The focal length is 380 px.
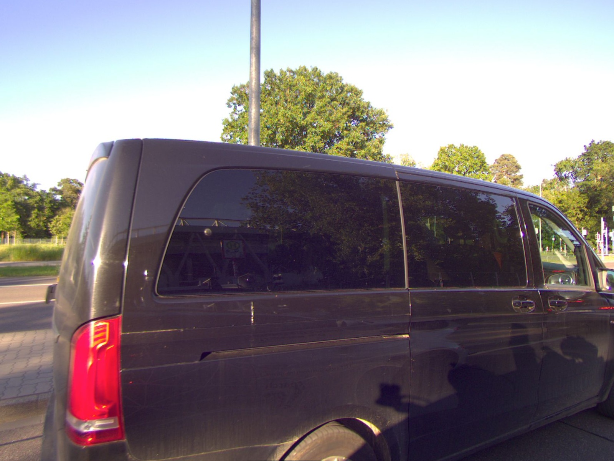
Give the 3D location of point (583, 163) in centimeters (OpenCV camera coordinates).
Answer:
(5670, -1325, 8002)

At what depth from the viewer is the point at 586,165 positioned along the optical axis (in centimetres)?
7887

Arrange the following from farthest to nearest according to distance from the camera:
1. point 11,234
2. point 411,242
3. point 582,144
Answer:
point 582,144
point 411,242
point 11,234

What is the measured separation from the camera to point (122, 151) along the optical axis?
1273 millimetres

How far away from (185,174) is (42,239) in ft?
1.63

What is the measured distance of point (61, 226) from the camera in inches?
44.1

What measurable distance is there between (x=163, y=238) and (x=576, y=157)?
325 ft

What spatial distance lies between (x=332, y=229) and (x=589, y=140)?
98263 mm

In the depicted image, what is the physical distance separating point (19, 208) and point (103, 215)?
230 millimetres

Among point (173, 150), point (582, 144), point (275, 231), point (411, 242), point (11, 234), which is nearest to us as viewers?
point (11, 234)

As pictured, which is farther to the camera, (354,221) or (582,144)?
(582,144)

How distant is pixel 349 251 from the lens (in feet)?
5.77

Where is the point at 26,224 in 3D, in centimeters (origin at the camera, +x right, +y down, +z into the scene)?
(-84, -2, 110)

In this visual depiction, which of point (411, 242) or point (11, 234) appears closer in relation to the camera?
point (11, 234)

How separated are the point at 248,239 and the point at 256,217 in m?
0.10

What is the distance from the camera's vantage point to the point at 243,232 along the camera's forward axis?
148 cm

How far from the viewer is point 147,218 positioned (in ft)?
4.25

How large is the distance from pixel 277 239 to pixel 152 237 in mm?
512

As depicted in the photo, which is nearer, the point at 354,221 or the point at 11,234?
the point at 11,234

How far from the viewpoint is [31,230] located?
1090 mm

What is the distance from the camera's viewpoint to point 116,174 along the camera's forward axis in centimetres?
125

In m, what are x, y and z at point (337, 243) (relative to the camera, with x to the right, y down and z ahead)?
(0.14, 0.06, 1.72)

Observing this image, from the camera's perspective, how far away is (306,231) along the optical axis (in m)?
1.73
